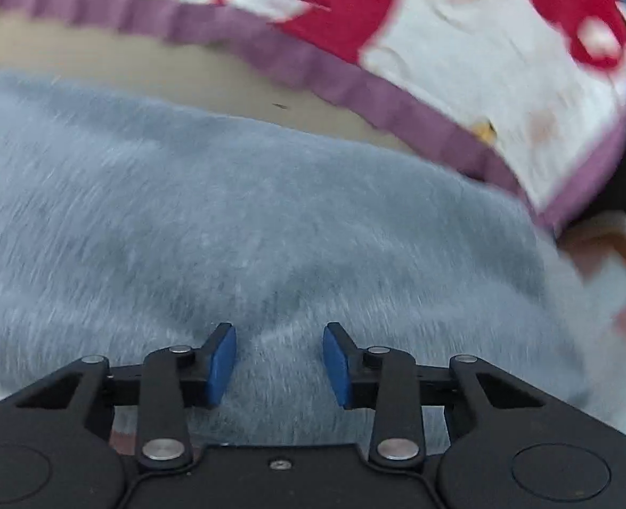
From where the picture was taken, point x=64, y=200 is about 14.8 cm away.
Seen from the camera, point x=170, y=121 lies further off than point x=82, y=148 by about 3.4 cm.
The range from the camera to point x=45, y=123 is 17.4 cm.
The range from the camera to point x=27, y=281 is 12.6 cm.
